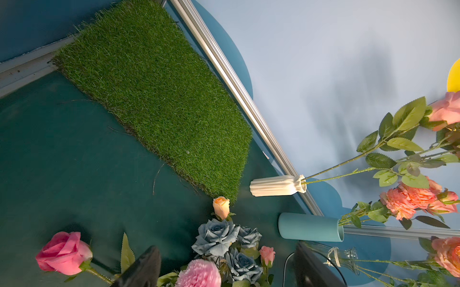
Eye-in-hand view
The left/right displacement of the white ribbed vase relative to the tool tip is 172 mm right.
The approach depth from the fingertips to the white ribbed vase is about 325 mm.
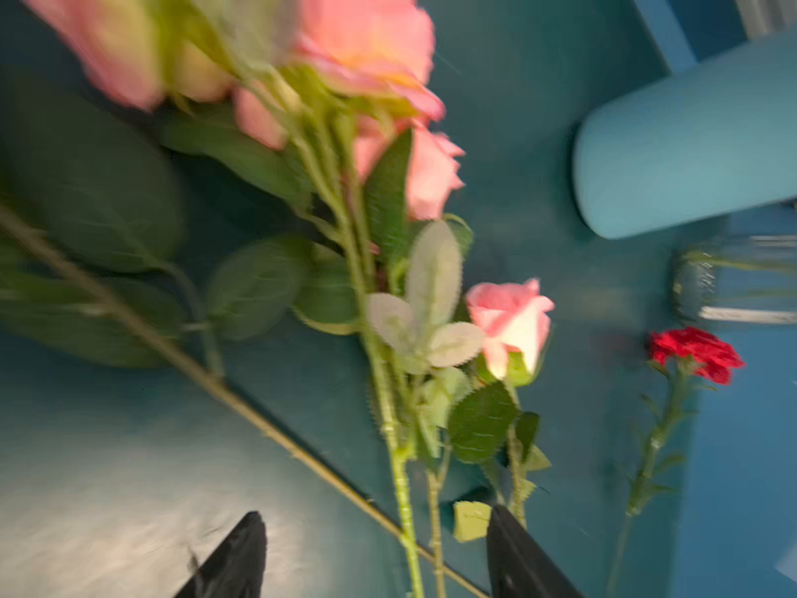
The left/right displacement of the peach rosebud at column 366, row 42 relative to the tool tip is 3 mm left.
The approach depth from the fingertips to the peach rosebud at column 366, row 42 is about 68 mm.
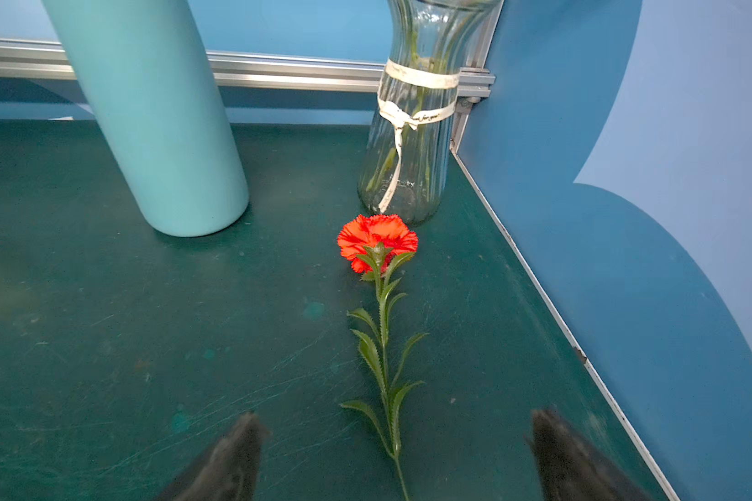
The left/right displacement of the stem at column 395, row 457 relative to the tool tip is 2 mm right.
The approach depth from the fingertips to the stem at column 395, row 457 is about 73 mm.
